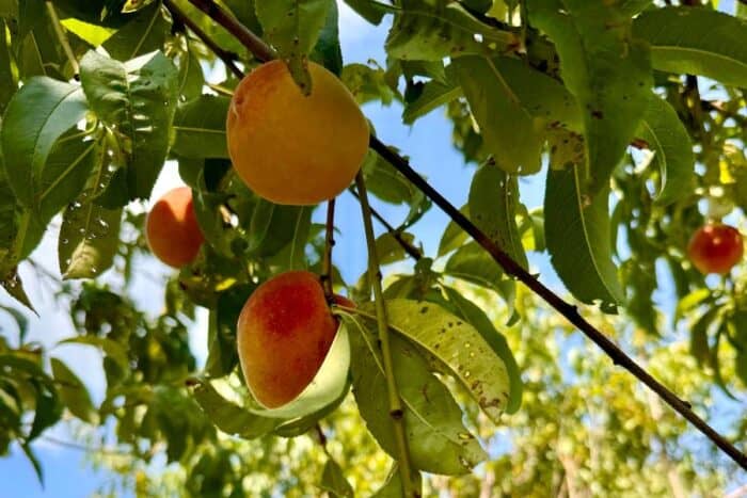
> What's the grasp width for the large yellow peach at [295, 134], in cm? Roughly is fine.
7 cm
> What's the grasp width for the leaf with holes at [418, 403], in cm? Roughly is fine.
4 cm
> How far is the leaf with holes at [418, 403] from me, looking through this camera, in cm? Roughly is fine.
63 cm
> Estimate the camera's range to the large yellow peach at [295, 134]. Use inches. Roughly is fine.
25 in
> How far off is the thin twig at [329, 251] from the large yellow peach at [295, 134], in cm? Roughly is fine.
10 cm
